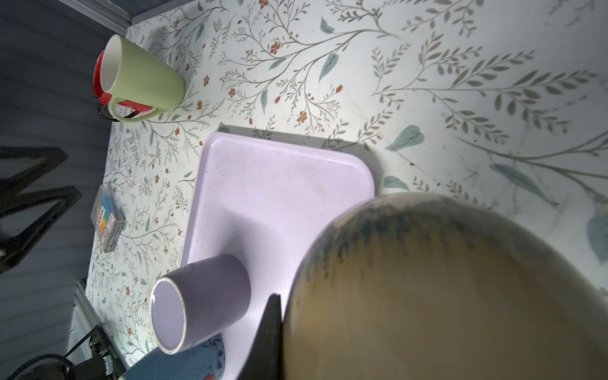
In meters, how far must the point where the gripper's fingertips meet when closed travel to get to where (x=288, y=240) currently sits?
0.160

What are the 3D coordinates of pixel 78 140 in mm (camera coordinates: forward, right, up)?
(590, -596, 116)

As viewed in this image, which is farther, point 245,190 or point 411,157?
point 245,190

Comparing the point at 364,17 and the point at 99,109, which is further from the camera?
the point at 99,109

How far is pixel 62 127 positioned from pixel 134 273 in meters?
0.431

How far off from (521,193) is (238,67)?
1.140 feet

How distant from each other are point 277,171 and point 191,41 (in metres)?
0.316

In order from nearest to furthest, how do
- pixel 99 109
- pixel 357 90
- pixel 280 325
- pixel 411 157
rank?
1. pixel 280 325
2. pixel 411 157
3. pixel 357 90
4. pixel 99 109

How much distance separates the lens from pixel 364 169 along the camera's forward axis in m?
0.204

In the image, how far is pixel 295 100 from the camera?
0.264 m

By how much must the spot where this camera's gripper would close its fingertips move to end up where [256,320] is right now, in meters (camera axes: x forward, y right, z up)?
(0.178, -0.046, -0.112)

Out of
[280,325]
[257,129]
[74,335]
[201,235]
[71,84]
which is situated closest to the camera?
[280,325]

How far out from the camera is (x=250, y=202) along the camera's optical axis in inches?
11.43

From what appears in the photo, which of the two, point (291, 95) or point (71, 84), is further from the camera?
point (71, 84)

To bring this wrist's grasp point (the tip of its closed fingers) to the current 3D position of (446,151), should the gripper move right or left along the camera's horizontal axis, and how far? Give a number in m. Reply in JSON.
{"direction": "right", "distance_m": 0.130}

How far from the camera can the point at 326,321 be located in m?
0.055

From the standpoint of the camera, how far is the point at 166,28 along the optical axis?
449 mm

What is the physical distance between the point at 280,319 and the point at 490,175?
7.34 inches

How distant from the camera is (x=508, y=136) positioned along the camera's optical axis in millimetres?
159

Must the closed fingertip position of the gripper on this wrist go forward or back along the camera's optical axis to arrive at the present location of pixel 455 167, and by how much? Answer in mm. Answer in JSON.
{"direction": "forward", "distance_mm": 81}

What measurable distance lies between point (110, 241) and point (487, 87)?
0.702 meters

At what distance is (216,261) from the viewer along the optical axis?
277 mm

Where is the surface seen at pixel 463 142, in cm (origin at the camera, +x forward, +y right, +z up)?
(17.3, 13.9, 3.3)

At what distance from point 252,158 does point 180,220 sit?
7.64 inches

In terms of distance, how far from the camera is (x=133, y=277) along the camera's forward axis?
18.14 inches

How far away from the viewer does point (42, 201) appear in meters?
0.189

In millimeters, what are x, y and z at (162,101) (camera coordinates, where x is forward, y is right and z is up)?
(378, -232, 139)
